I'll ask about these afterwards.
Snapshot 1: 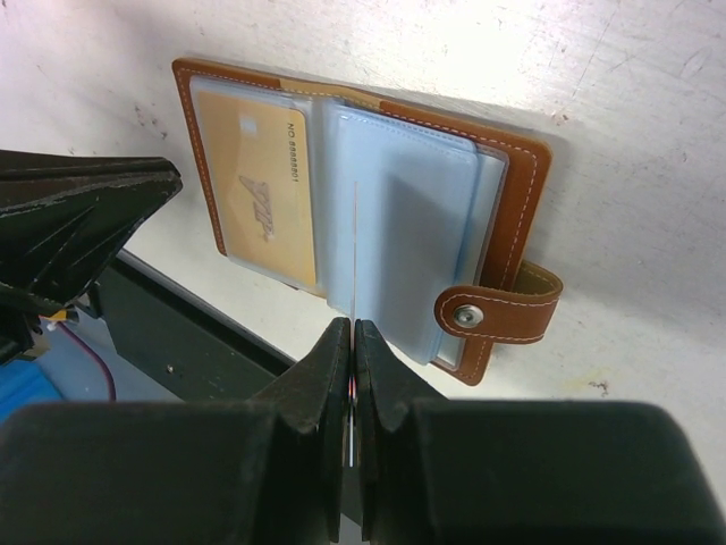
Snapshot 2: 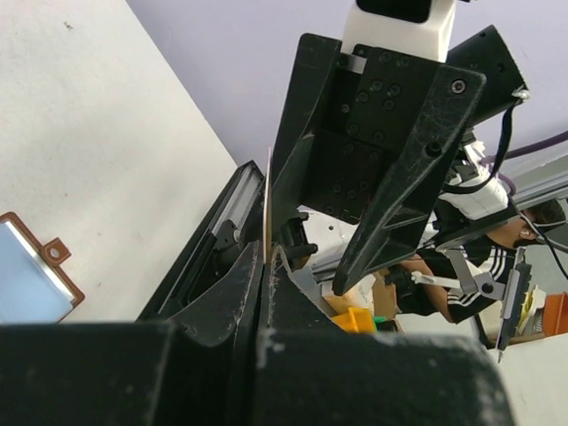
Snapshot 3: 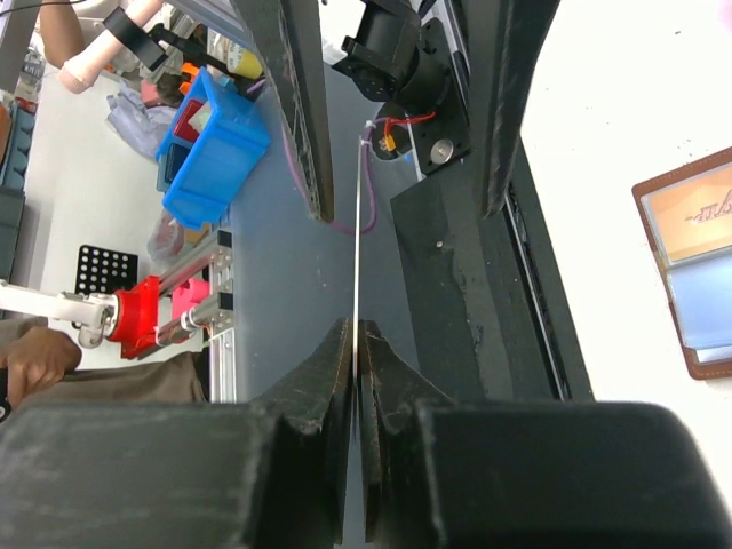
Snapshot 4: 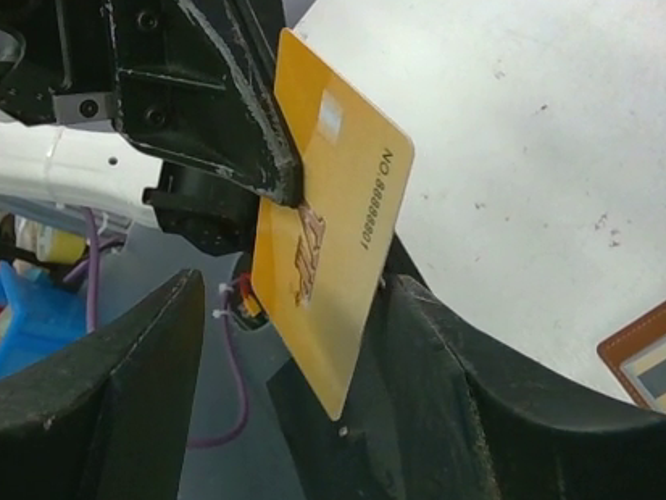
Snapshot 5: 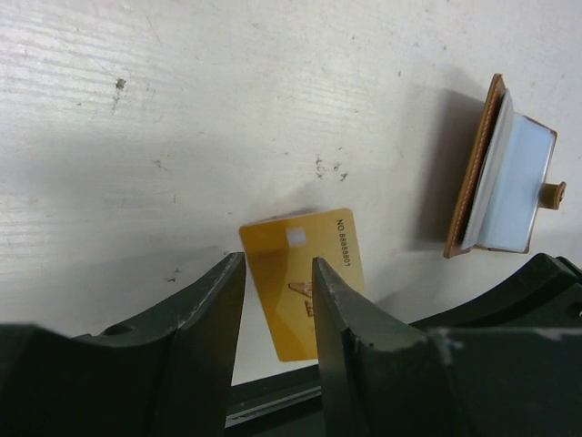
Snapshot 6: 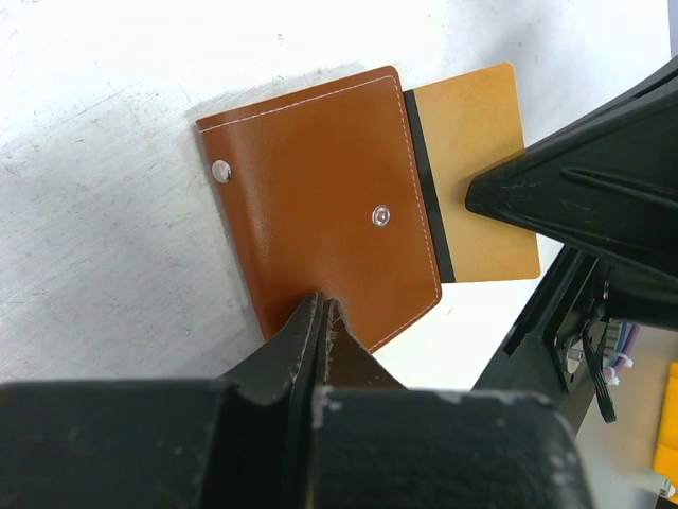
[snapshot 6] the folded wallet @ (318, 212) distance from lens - 0.145 metres
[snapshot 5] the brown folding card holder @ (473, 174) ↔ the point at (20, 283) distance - 0.217 metres
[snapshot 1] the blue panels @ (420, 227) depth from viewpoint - 0.157 metres
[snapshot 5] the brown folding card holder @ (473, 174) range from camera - 0.197 metres
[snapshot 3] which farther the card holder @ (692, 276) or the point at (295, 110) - The card holder @ (692, 276)
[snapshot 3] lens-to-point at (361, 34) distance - 0.414 metres
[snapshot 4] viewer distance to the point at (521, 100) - 0.453 metres
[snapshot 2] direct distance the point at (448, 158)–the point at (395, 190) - 0.040 metres
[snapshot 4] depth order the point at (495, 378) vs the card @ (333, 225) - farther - The card @ (333, 225)
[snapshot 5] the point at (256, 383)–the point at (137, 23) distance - 0.180 metres
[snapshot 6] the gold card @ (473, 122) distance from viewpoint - 0.155 metres
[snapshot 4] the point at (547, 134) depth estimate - 0.431 metres
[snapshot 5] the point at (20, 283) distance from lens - 0.129 metres
